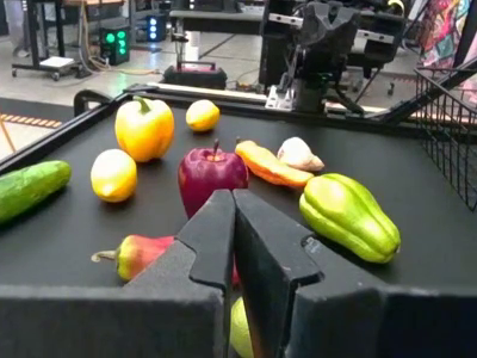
Please work out how wide the green pepper located at [342, 214] is.
[A] 13 centimetres
[B] 6 centimetres
[C] 29 centimetres
[B]
